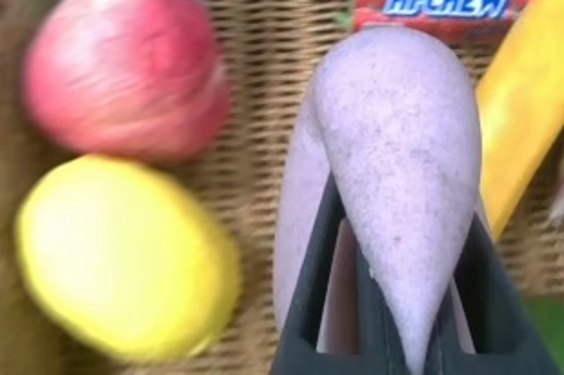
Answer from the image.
Is the width of the yellow lemon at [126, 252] smaller than 9.9 cm? Write 1 for yes and 0 for no. 1
To get the yellow lemon onto the red apple, is the required image direction down or up? up
When the yellow lemon is moved to the red HI-CHEW candy pack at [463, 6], does it go right or left in the photo? right
To get the red HI-CHEW candy pack to the red apple, which way does it have to go in the frame: down or up? down
To get to the red apple in this view, which way must the long yellow banana slide, left or right? left
